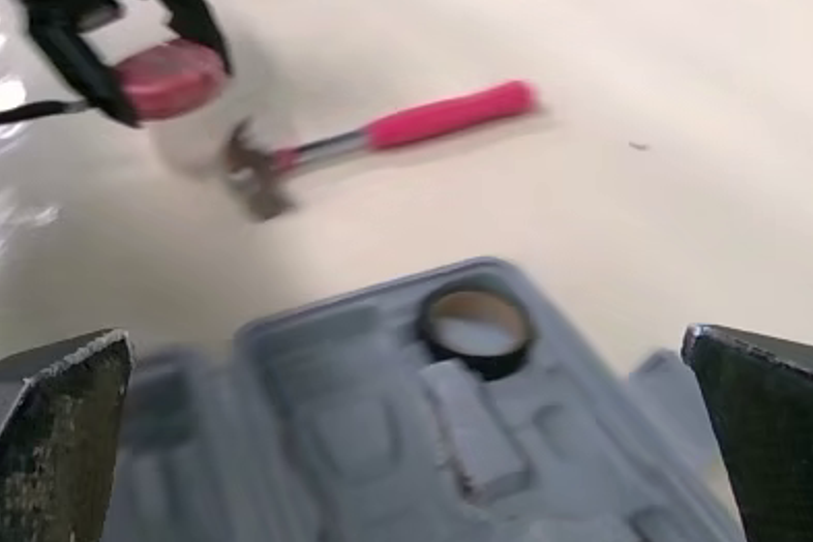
What width must the gripper clear to close on the black tape roll seen at (476,325)? Report lengths in m.
Answer: 0.04m.
Roughly how far is the hammer seen at (255,170) from the black tape roll seen at (476,325) in the actual scene? Report lengths in m.
Answer: 0.16m.
